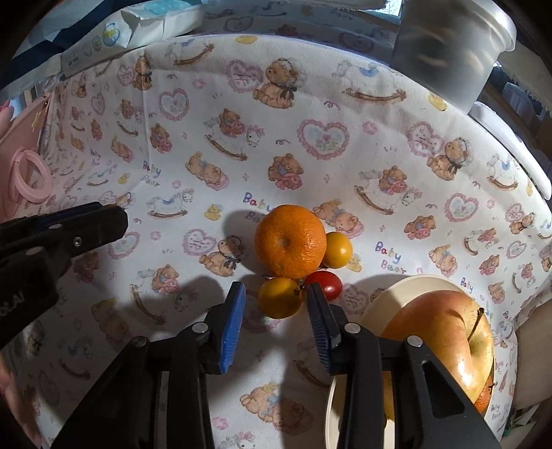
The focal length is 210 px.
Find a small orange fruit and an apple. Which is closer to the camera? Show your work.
Small orange fruit: at (290, 237), depth ≈ 13.1 cm
Apple: at (447, 314), depth ≈ 7.2 cm
Depths: 7.2 < 13.1
Answer: apple
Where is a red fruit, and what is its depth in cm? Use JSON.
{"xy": [330, 284], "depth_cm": 14.0}
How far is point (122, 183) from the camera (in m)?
0.192
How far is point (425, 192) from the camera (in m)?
0.134
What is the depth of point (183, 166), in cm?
19.2
